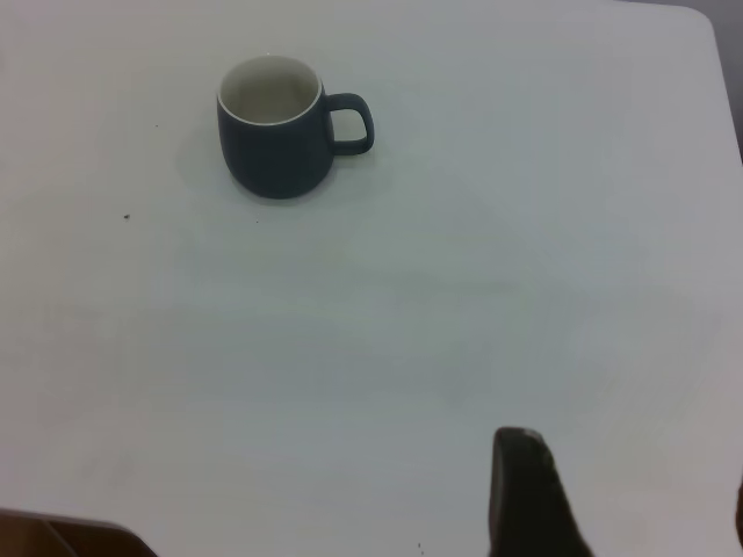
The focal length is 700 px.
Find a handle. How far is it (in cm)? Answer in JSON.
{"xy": [344, 101], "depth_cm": 58.2}
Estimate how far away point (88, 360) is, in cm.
51.9
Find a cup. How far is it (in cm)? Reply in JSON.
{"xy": [274, 107], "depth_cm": 58.8}
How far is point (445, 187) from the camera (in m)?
0.601
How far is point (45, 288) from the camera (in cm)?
55.3
